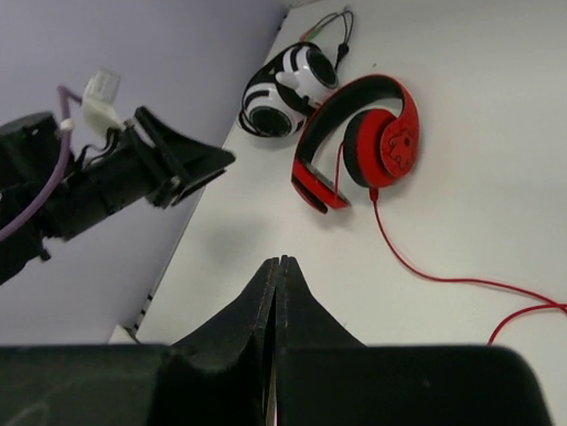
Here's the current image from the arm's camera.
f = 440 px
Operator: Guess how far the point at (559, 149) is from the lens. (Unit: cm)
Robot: About 37.8 cm.
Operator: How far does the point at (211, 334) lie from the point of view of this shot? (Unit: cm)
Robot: About 8.2 cm.
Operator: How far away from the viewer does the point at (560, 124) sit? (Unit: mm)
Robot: About 386 mm.
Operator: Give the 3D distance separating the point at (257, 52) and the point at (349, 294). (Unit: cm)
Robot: About 61.4 cm.
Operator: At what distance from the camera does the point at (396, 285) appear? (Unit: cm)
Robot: About 44.5 cm.
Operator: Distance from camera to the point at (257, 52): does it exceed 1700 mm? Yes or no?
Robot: No.
